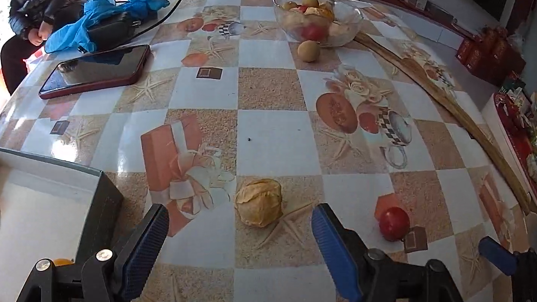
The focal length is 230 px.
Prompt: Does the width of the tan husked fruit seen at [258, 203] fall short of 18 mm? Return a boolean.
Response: False

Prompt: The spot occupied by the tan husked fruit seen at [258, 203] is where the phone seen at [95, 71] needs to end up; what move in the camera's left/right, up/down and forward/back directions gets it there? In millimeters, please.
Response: Right by 191 mm, then down by 126 mm, then back by 110 mm

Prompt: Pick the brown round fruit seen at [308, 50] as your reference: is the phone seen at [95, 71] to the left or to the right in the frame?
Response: Left

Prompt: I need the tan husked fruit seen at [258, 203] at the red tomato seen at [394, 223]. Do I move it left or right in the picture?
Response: Right

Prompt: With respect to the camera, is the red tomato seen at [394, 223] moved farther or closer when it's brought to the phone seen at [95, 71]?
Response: Farther

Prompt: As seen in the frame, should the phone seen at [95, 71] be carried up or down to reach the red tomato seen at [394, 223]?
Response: Down

